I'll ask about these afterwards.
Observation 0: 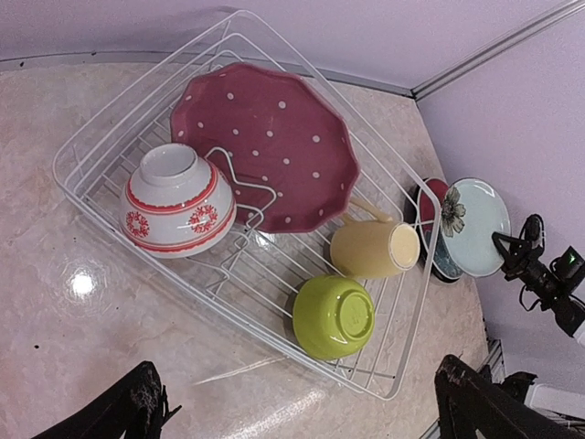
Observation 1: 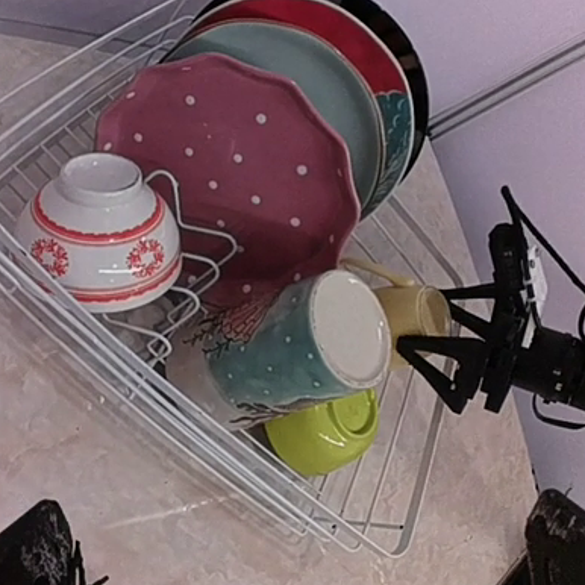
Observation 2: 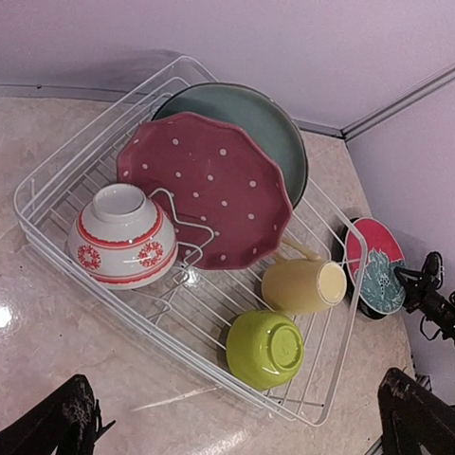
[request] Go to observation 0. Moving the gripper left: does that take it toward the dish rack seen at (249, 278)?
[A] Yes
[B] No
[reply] A
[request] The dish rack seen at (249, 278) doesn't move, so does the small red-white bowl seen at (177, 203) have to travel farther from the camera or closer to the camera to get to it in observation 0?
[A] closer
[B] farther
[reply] B
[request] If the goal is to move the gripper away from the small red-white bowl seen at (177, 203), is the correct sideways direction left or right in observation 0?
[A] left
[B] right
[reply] B
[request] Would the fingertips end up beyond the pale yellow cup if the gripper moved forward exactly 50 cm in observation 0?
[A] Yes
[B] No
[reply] A
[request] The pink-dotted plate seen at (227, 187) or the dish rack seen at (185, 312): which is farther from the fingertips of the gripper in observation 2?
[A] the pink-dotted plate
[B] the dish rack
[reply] B
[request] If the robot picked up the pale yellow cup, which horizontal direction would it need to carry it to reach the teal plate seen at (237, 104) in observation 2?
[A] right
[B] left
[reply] B
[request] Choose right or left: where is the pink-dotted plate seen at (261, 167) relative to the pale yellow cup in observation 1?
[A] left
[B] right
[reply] A
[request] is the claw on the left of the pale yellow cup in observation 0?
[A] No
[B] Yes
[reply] B
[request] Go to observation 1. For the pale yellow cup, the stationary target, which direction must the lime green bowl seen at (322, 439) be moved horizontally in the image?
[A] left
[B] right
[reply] B
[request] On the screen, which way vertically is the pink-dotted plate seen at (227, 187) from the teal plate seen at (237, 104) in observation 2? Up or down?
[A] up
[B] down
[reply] B
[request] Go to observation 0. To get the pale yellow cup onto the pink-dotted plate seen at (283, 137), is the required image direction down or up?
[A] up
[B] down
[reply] A
